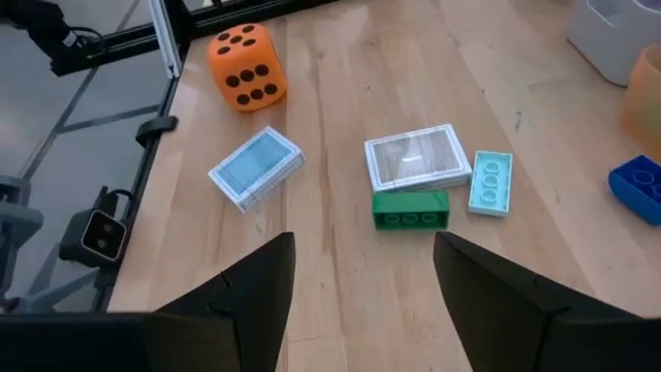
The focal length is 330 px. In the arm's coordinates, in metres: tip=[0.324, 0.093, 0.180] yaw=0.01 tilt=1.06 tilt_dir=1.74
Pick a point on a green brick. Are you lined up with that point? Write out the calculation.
Green brick: pixel (410, 207)
Where the gripper would land, going straight down: (410, 360)
Error right in the image ~ 0.018 m
Error up in the image ~ 0.110 m
Image right, in the arm's axes = (cos(yaw), sin(yaw)) = (cos(0.01), sin(0.01)) = (1.000, 0.010)
Image up, in the arm's axes = (-sin(yaw), cos(yaw)) = (-0.010, 1.000)
Move = error right * image right + error up * image up = 0.018 * (1.000, 0.010) + 0.110 * (-0.010, 1.000) = (0.017, 0.110) m
Goal = tip + move = (0.324, 0.093) + (0.017, 0.110) = (0.341, 0.203) m
Length of the move = sqrt(0.017**2 + 0.110**2) = 0.111 m
Lined up (within 0.02 m)? 0.111 >= 0.02, so no
